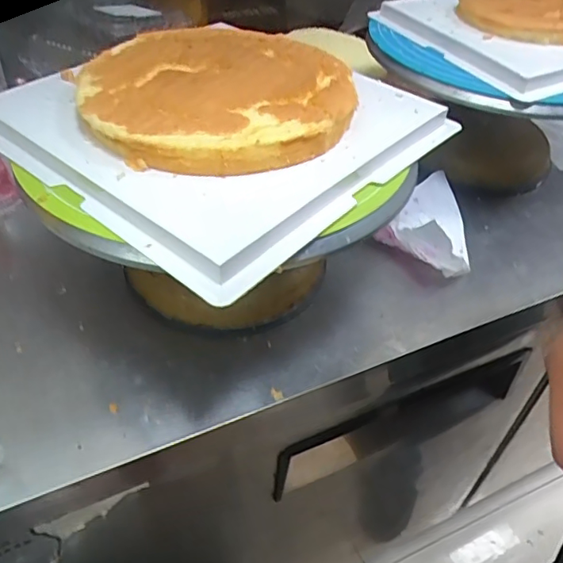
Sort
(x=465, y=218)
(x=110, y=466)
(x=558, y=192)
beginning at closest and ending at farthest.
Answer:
(x=110, y=466) → (x=465, y=218) → (x=558, y=192)

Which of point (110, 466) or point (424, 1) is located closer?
point (110, 466)

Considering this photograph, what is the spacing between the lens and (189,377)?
0.409 meters

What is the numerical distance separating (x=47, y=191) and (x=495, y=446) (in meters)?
0.718

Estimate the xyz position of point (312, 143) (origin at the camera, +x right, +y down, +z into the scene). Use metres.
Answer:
(0.020, -0.088, 0.340)

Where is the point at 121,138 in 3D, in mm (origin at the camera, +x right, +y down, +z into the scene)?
(-98, -88, 327)

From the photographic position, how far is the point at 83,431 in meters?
0.374

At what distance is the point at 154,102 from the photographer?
351mm

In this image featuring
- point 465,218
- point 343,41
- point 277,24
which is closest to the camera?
point 465,218

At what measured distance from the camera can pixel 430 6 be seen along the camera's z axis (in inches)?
23.15

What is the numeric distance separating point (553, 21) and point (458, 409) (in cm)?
43.2

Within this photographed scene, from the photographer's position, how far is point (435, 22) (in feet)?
1.851

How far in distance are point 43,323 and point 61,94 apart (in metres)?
0.184

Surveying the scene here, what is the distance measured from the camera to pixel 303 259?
32.1 cm

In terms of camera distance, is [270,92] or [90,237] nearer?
[90,237]

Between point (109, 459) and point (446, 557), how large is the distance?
95.4 cm

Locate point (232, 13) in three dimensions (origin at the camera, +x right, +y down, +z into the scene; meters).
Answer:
(-0.070, -0.384, 0.760)

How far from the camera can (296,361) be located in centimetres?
42.8

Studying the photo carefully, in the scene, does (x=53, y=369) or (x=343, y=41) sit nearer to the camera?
(x=53, y=369)

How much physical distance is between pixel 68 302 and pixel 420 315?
0.308 m

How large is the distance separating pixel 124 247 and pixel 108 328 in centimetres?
15.3

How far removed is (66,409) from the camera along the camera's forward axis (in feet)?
1.273

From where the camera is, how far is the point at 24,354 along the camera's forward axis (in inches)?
16.57
